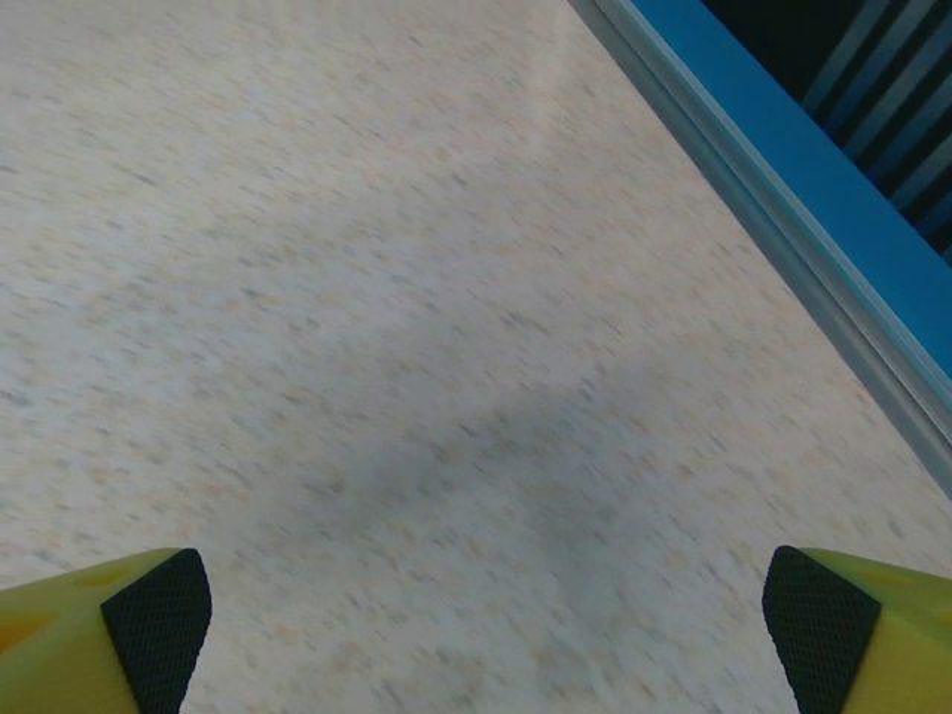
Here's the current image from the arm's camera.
Seen from my wrist camera, is the blue edge strip at x=774, y=164 above or below my line, and how far, in centimetres? Use signs: + is up.
Answer: 3.4
What lateral offset separates the blue edge strip at x=774, y=164 from the gripper's fingertips, in centimetres? Positive means right.
Answer: 14.4
Project the fingertip-to-blue edge strip at x=774, y=164 vector onto the approach axis: how long is it, in centimetres?
Answer: 23.2
